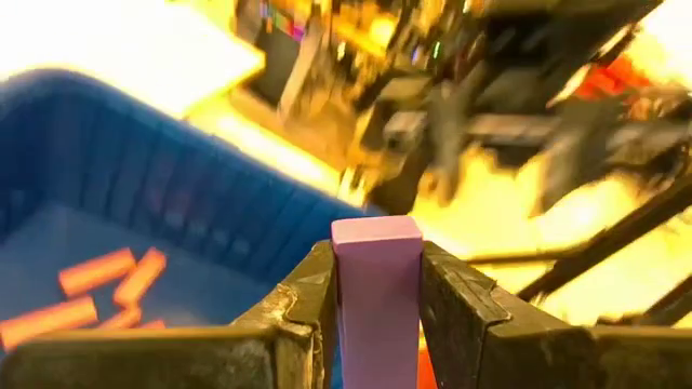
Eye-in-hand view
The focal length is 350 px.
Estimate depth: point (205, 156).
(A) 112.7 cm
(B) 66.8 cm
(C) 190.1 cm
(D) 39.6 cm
(D) 39.6 cm

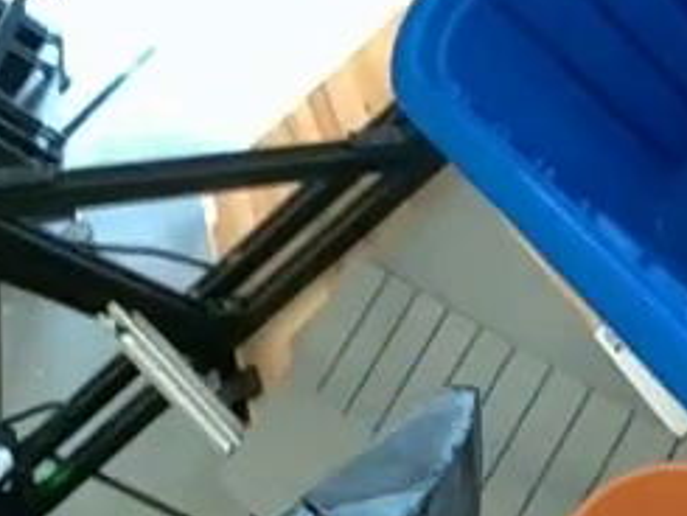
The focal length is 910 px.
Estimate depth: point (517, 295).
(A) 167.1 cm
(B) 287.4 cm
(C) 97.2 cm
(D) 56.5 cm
(D) 56.5 cm

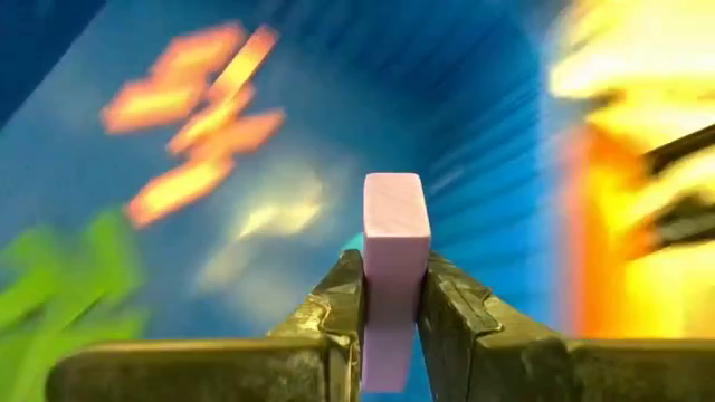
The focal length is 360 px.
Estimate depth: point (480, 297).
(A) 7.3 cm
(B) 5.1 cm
(A) 7.3 cm

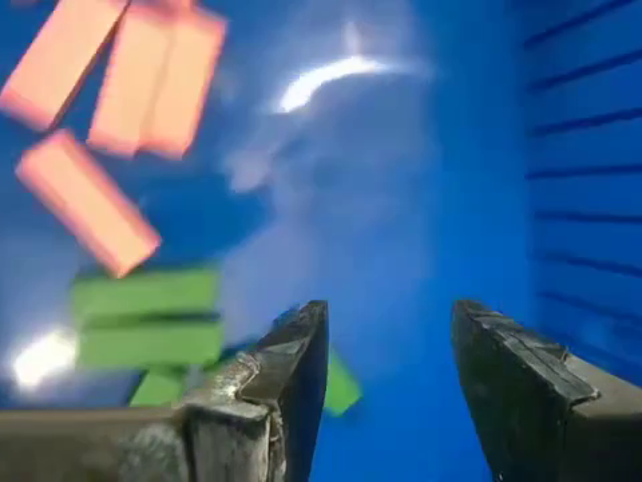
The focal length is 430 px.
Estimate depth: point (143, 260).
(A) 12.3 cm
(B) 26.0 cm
(B) 26.0 cm

